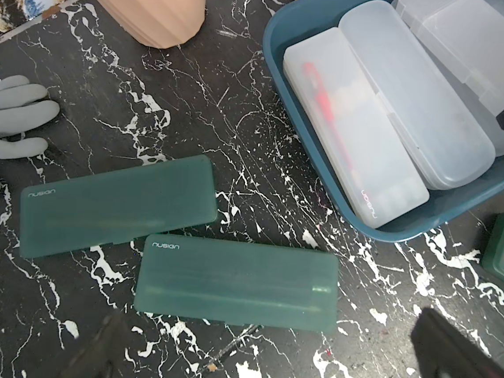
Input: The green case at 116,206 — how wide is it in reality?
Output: 6.9 centimeters
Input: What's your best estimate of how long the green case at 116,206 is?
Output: 19.4 centimeters
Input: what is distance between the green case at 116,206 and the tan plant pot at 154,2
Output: 19.5 centimeters
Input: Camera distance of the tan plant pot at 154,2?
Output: 29.0 centimeters
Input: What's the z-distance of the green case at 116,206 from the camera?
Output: 30.4 centimeters
